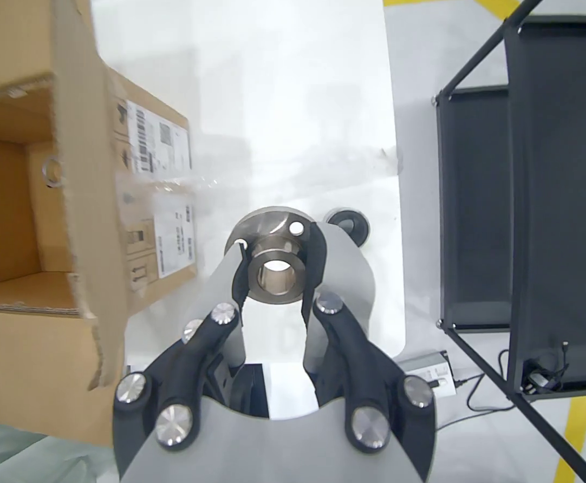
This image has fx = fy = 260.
<question>Depth reading at the surface at (317, 360)?</question>
<answer>8.8 cm</answer>
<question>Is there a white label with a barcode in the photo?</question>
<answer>Yes, there is.</answer>
<question>Where along the depth axis is the surface at (287, 153), counting from the camera?</question>
<answer>36.2 cm</answer>
<question>the depth at the flanged bushing seen at (274, 285)?</question>
<answer>13.0 cm</answer>
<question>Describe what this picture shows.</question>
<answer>A two-fingered gripper is positioned around a metal flanged part above a white table, with an open cardboard box on the left and a black metal frame with flat panels on the right.</answer>
<question>Which one is closer up, the surface at (463, 311) or the surface at (345, 150)?</question>
<answer>the surface at (345, 150)</answer>
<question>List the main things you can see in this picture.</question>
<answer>Gripper, metal flanged part, round dark object, cardboard box, white table, black shelf or cart, cables</answer>
